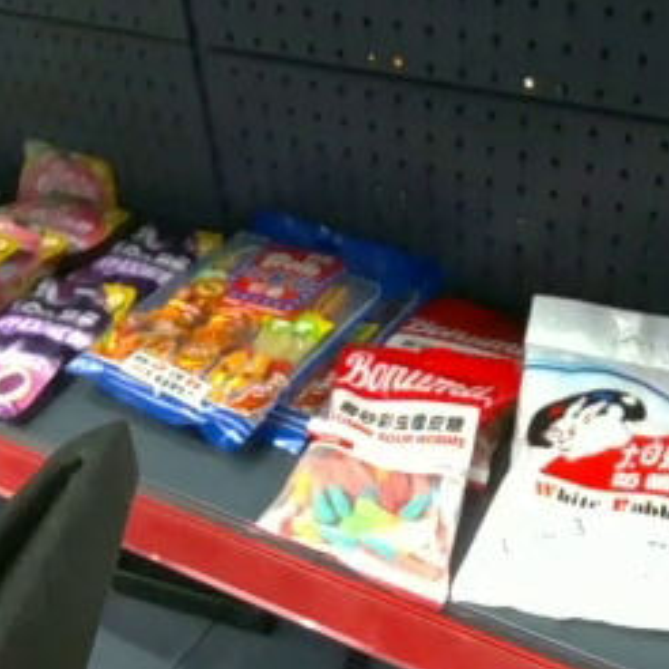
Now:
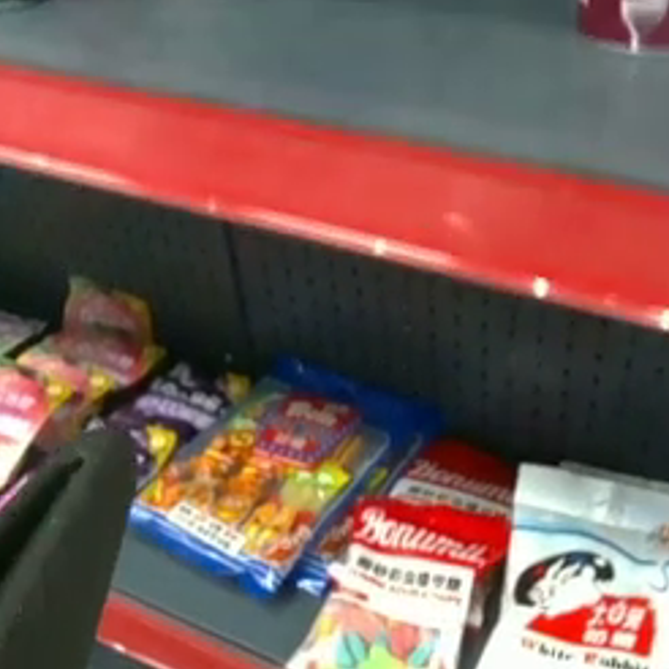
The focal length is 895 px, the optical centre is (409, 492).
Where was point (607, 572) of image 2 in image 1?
[638, 411]
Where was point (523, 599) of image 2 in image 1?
[538, 441]
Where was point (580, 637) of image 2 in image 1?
[607, 482]
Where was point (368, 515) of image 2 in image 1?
[354, 359]
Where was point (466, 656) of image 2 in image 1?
[469, 513]
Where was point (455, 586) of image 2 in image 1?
[457, 426]
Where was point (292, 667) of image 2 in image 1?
[262, 525]
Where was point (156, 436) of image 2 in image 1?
[113, 293]
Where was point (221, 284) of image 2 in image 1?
[190, 128]
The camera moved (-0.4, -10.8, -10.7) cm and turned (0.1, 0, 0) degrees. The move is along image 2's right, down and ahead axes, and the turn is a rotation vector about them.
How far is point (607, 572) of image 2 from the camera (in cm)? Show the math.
Match in image 1: (638, 411)
Lens distortion: small
With the camera's turn undone = (638, 411) rotated by (-0.1, 0, 0) degrees = (638, 413)
Disparity in y = 413 - 572 = -159 px
Pixels from centre = 413 - 492 = -79 px
Depth = (focal length × move down - pixels from centre × move ahead) / disparity = (895 × (-10.8) - (-79) × (-10.7)) / (-159) = (-9666 - 845.3) / (-159) = -10511.3 / (-159) = 66.1 cm
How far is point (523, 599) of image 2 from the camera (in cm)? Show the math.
Match in image 1: (538, 441)
Lens distortion: small
With the camera's turn undone = (538, 441) rotated by (-0.1, 0, 0) degrees = (538, 443)
Disparity in y = 443 - 599 = -156 px
Pixels from centre = 443 - 492 = -49 px
Depth = (focal length × move down - pixels from centre × move ahead) / disparity = (895 × (-10.8) - (-49) × (-10.7)) / (-156) = (-9666 - 524.3) / (-156) = -10190.3 / (-156) = 65.3 cm
